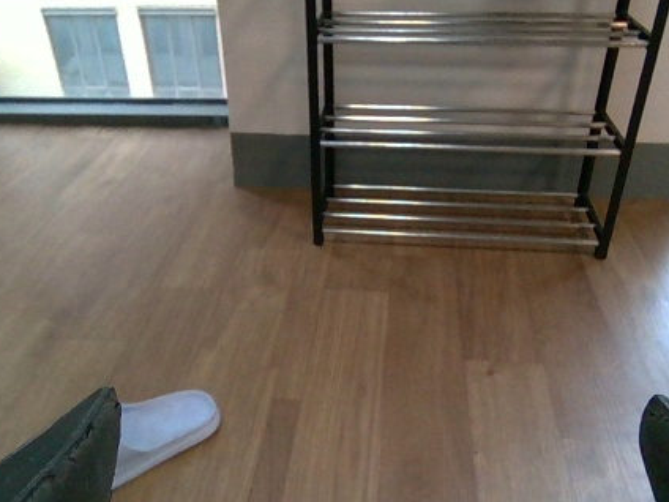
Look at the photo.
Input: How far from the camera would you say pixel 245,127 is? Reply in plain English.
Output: That's 120.3 cm.
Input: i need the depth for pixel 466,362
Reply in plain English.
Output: Maybe 84.0 cm.
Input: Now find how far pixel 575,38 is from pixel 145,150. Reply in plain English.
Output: About 95.5 cm apart.
